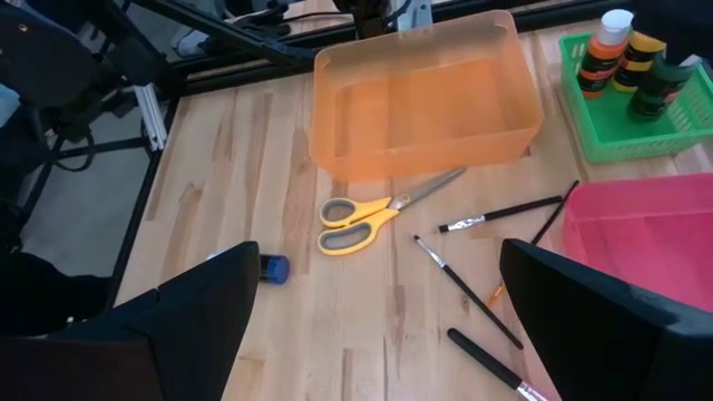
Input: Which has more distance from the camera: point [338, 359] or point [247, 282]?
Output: I think point [338, 359].
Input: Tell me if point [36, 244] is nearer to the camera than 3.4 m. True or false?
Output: True.
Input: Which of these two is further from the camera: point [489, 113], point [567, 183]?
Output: Point [489, 113] lies farther out.
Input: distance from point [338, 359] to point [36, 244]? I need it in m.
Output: It comes to 2.119 m.
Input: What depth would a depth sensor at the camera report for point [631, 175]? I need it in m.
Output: I'd estimate 0.381 m.
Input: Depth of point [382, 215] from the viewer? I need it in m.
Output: The depth is 0.429 m.
